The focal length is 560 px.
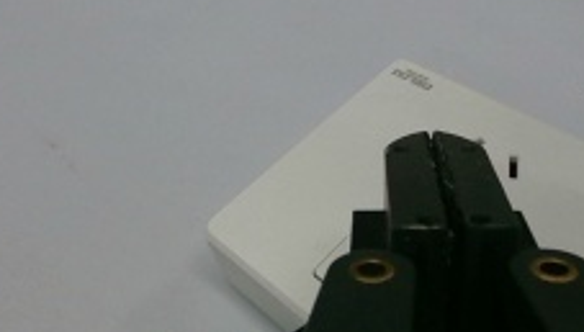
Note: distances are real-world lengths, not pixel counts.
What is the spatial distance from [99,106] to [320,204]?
0.122 metres

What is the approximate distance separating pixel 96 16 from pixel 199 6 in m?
0.049

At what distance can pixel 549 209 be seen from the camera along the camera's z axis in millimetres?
134

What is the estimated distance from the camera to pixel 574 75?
19.5 cm

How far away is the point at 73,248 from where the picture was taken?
0.190 m

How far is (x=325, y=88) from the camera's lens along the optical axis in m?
0.216

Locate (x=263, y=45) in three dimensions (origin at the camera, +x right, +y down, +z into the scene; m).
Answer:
(-0.011, -0.052, 0.241)

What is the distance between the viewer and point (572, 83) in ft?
0.632

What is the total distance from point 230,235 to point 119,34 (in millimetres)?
151

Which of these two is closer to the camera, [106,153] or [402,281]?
[402,281]

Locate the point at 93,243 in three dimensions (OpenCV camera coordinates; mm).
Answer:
(-61, 24, 189)

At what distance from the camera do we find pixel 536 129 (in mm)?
150

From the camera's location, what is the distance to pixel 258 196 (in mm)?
156

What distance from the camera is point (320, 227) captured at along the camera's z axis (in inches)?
5.74

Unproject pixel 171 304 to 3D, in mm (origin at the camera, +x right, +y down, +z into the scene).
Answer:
(-34, 40, 169)

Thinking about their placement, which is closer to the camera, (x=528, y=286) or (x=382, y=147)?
(x=528, y=286)

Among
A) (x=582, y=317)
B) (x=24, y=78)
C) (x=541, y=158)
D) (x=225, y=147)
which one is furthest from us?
(x=24, y=78)

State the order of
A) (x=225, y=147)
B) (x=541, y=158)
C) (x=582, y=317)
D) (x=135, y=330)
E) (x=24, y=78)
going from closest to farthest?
(x=582, y=317) < (x=541, y=158) < (x=135, y=330) < (x=225, y=147) < (x=24, y=78)

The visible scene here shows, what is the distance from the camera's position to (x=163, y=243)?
0.603 ft

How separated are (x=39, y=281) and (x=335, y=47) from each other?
0.439 feet

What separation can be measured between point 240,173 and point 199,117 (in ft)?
0.116

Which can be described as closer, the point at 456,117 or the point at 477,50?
the point at 456,117

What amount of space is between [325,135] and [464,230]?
9.5 cm
